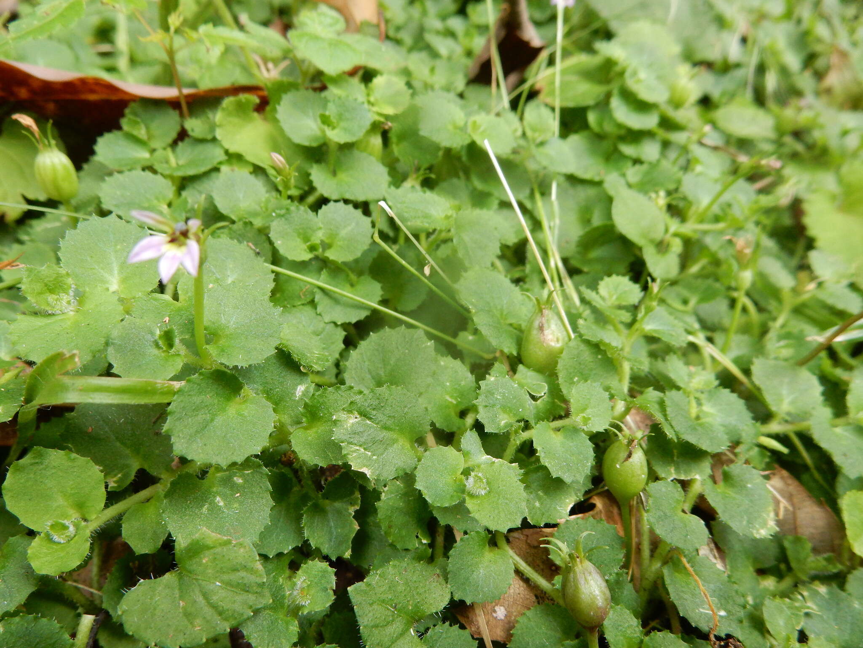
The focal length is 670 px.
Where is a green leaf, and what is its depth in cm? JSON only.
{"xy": [414, 372], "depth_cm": 7.7}
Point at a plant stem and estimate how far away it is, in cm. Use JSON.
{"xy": [381, 310], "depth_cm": 8.4}
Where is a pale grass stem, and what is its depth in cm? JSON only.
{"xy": [530, 240], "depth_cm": 8.9}
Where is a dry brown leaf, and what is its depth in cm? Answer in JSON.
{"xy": [804, 514], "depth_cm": 8.6}
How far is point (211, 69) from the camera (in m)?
0.10
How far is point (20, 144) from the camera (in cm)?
9.9
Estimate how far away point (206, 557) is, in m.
0.06
